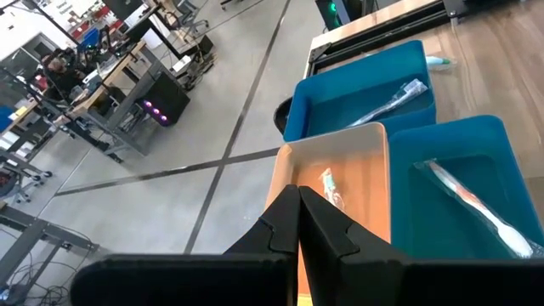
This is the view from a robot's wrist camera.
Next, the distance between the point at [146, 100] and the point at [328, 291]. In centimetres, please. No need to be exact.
About 373 centimetres apart.

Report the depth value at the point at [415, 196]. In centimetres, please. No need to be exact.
Somewhere near 38 centimetres.

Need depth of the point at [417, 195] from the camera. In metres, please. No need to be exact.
It's roughly 0.38 metres from the lens.

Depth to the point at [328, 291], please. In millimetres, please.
Somewhere near 68 millimetres.

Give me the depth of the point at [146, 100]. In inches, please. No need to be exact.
I'd estimate 133 inches.

